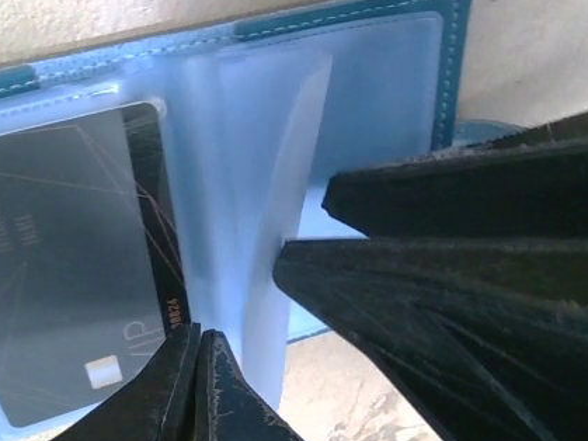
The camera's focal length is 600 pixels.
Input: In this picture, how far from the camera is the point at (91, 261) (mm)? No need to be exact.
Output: 139mm
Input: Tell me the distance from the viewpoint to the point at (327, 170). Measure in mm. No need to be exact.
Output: 155mm
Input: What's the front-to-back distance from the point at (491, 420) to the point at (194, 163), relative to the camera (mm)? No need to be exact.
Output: 22mm
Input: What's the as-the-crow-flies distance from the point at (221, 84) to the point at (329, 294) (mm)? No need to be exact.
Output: 51mm
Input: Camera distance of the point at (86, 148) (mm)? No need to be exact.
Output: 124mm
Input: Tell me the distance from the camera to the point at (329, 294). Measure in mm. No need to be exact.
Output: 127mm
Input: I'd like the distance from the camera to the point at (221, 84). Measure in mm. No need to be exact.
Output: 132mm
